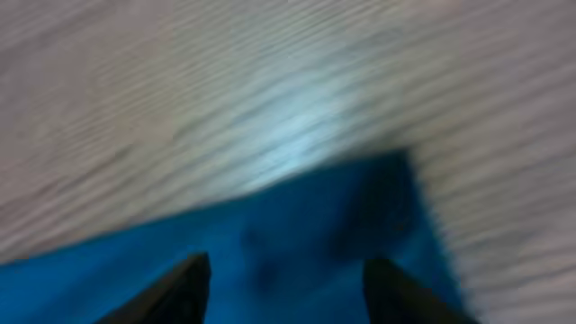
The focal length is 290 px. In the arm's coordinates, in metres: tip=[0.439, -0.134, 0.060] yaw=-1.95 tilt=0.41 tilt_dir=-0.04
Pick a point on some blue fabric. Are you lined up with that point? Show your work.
Blue fabric: pixel (297, 233)
Where the gripper would land: (303, 219)
Offset right in the picture ~ -0.003 m
Offset up in the picture ~ -0.008 m
Picture right, in the arm's axes = (cos(yaw), sin(yaw)) = (cos(-1.95), sin(-1.95)) = (-0.370, -0.929)
Picture up, in the arm's axes = (-sin(yaw), cos(yaw)) = (0.929, -0.370)
Move = offset right * picture right + offset up * picture up = -0.003 * (-0.370, -0.929) + (-0.008) * (0.929, -0.370) = (-0.006, 0.006) m
Target = tip + move = (0.439, -0.134) + (-0.006, 0.006) = (0.433, -0.128) m
Distance to move = sqrt((-0.006)**2 + 0.006**2) = 0.008 m
Lined up (within 0.02 m)? 0.008 < 0.02, so yes
